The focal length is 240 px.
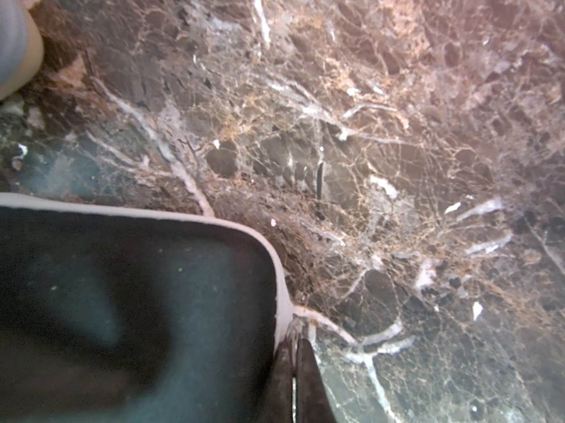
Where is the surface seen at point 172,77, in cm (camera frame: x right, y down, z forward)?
(-5.5, -6.2, 12.2)

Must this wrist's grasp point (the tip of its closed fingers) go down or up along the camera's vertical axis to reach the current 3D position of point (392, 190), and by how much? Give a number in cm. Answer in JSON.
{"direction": "up", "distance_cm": 6.3}

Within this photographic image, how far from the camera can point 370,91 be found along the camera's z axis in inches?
4.63

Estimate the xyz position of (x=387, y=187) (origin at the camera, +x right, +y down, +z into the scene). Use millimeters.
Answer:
(53, -11, 118)

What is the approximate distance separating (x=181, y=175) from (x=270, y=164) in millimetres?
45

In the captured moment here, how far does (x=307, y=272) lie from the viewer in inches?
4.71

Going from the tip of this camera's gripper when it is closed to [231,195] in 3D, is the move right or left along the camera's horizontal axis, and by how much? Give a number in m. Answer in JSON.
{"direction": "left", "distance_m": 0.033}

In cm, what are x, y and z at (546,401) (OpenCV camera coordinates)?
(13.6, 9.1, 11.5)

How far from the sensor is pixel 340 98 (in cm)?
11.8

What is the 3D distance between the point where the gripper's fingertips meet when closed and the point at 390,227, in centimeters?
7.0

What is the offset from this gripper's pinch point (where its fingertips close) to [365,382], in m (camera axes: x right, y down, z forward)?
(0.035, 0.029, 0.026)

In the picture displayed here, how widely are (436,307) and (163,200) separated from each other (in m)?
0.147

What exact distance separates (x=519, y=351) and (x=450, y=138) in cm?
10.7

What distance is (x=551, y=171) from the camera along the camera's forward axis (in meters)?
0.114

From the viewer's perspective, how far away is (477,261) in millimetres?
116

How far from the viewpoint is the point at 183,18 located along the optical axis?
4.78 inches

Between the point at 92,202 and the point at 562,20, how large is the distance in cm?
24.6

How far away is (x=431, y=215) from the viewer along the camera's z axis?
0.117m

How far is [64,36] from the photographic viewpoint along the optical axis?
0.124 metres

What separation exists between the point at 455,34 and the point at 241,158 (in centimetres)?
12.0

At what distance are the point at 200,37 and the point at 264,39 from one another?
0.032 m

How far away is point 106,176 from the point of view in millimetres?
124
